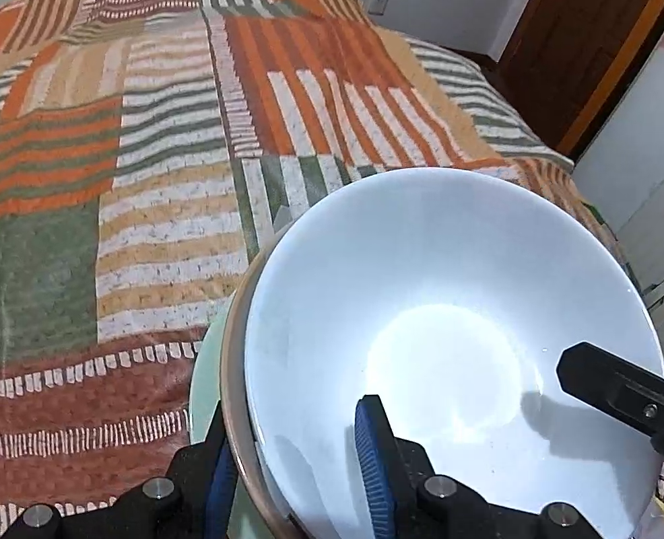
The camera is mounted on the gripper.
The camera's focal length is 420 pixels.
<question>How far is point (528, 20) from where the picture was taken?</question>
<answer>around 172.7cm</answer>
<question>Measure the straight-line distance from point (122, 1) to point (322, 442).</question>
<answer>around 68.2cm</answer>
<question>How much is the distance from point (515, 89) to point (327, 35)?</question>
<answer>around 204.2cm</answer>
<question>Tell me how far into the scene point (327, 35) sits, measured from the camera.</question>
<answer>around 36.4cm</answer>
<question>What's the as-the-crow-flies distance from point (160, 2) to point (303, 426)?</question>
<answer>around 63.3cm</answer>
